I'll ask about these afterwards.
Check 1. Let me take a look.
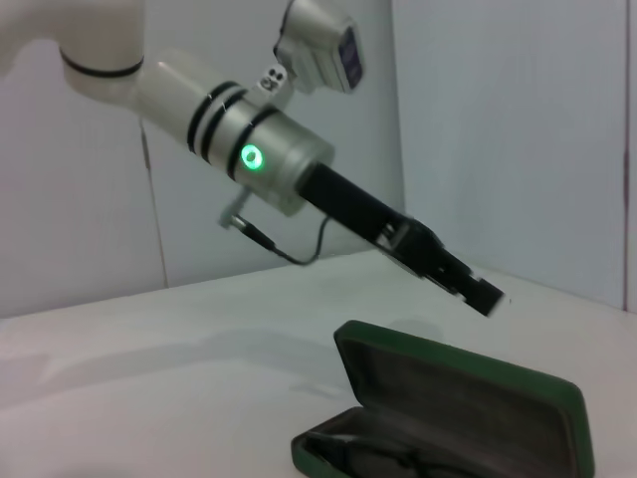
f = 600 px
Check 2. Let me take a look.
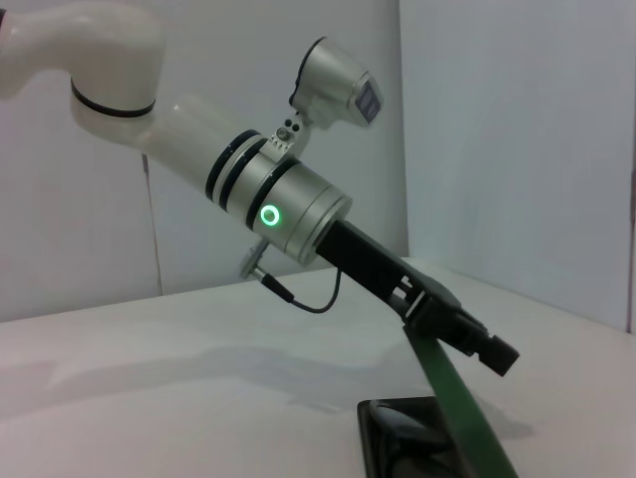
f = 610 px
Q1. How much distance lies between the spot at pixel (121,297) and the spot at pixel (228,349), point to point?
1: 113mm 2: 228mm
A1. 2: 228mm

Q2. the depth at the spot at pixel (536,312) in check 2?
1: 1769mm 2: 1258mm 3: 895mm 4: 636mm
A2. 4: 636mm

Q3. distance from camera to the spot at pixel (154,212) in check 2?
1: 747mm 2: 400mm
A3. 1: 747mm

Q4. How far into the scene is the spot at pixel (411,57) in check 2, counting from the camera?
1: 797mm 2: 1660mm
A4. 1: 797mm

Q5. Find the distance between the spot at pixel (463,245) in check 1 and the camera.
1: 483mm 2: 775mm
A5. 2: 775mm

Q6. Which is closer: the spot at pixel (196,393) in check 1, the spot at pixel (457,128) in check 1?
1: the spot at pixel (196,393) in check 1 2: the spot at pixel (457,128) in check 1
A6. 1: the spot at pixel (196,393) in check 1

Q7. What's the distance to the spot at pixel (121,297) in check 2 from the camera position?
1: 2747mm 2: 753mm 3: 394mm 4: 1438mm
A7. 2: 753mm

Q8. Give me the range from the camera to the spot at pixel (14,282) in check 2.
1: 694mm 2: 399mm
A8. 1: 694mm

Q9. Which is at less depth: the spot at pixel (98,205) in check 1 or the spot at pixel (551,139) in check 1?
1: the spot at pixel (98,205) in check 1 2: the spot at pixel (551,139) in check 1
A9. 2: the spot at pixel (551,139) in check 1

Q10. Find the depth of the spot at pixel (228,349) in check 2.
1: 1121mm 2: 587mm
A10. 2: 587mm

